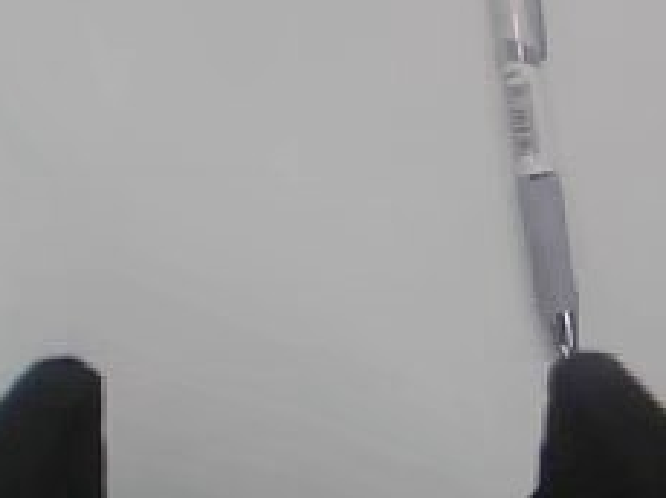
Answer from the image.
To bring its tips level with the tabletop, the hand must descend 27 cm.
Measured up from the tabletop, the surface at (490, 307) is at 0 cm.
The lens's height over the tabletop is 40 cm.
